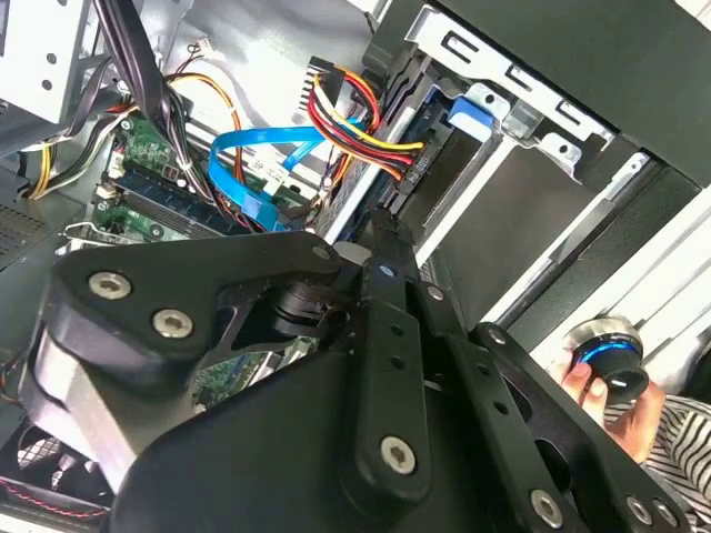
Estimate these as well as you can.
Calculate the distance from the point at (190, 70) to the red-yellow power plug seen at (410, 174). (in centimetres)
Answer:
20.7 centimetres
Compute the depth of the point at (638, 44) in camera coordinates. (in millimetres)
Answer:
135 millimetres
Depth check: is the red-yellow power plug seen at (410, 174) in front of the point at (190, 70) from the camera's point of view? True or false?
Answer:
true
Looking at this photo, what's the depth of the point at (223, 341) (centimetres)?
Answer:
9.6 centimetres
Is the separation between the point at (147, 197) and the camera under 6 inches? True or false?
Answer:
false
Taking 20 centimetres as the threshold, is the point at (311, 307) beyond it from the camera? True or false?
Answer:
false
